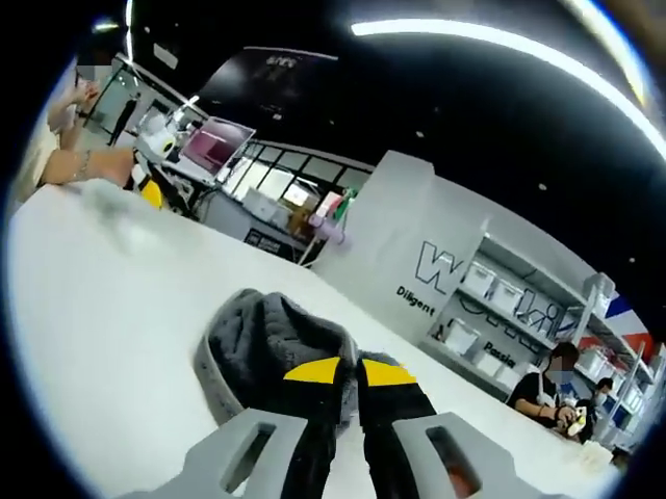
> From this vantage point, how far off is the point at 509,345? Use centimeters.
190.8 centimeters
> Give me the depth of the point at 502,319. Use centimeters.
203.0 centimeters
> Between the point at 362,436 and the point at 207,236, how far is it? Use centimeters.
62.2 centimeters
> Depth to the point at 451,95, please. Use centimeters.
149.8 centimeters
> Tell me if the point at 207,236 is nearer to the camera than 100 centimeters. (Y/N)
Y
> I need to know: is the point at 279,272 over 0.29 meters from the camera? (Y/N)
Y
